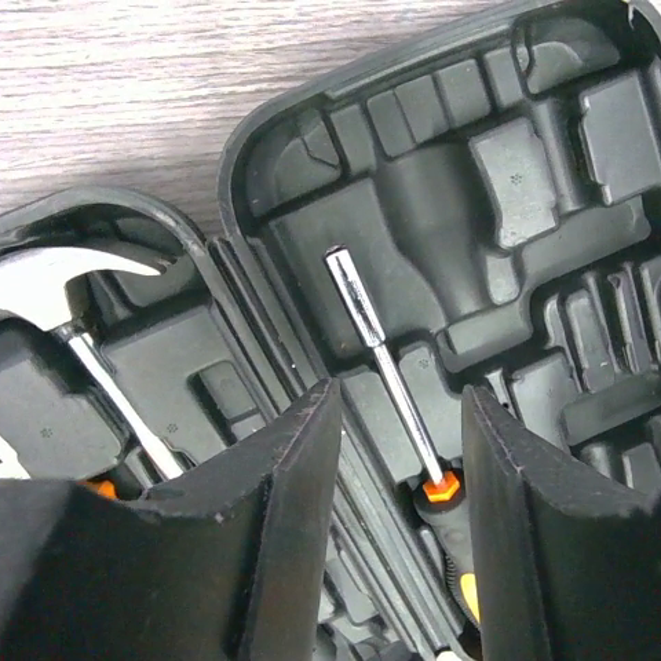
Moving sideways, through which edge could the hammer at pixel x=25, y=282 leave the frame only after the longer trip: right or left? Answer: right
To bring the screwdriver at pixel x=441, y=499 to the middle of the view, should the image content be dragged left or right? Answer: left
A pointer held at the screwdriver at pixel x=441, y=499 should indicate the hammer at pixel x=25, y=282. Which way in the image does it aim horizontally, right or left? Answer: left
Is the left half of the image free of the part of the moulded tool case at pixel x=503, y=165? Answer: yes
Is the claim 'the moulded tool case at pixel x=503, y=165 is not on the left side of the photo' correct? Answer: yes
